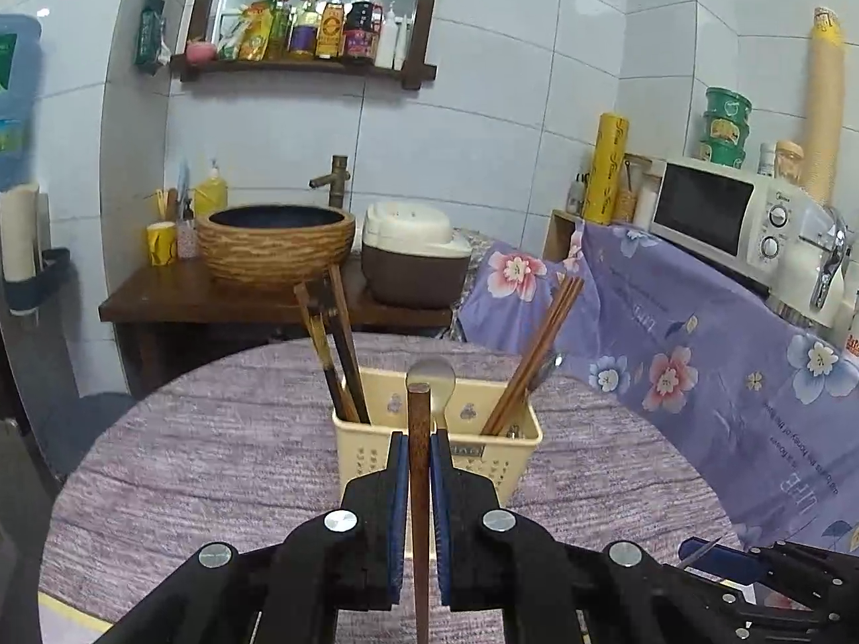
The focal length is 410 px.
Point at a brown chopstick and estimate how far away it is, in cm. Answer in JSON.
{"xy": [416, 392], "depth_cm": 11.5}
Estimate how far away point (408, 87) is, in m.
1.02
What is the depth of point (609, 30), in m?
1.03
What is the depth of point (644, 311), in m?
0.91
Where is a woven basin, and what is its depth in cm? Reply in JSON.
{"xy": [258, 246], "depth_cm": 74.6}
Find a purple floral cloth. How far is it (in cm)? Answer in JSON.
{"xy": [762, 404], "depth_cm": 55.7}
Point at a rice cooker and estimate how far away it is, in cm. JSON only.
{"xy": [412, 258], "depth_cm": 77.4}
